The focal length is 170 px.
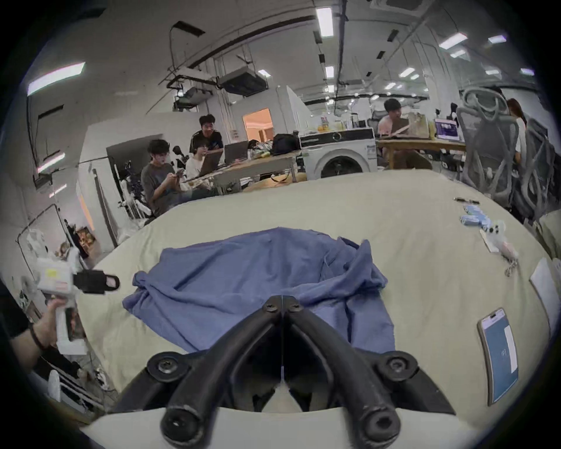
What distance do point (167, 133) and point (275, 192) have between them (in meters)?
5.147

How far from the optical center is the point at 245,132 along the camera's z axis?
5689mm

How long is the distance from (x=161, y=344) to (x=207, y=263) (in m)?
0.227

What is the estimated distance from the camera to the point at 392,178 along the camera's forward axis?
69.7cm

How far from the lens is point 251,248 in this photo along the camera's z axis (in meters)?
0.397

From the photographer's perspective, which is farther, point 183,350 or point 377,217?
point 377,217

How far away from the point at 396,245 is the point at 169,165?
81.20 inches

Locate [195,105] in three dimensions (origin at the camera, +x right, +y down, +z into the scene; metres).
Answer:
(-3.131, -4.383, 4.530)

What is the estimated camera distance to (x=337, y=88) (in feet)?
18.384

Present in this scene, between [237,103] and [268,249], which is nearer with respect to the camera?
[268,249]

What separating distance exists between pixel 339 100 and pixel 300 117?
231.7cm

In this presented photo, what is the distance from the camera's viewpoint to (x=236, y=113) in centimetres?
532.3

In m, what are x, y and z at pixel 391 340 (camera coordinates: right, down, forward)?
(0.136, 0.141, 0.139)

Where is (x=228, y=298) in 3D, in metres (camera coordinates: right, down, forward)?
(-0.093, 0.132, 0.272)

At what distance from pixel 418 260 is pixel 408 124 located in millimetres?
1501

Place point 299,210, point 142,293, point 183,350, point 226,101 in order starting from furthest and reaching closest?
1. point 226,101
2. point 299,210
3. point 142,293
4. point 183,350

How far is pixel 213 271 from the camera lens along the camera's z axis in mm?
355

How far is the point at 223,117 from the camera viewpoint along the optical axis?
501.0 centimetres

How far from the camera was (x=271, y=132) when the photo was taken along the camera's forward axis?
18.298 feet

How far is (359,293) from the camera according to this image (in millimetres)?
212

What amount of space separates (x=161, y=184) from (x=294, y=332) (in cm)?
180.9

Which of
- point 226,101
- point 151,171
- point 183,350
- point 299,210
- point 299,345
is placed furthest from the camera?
point 226,101

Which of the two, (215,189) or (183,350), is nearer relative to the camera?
(183,350)
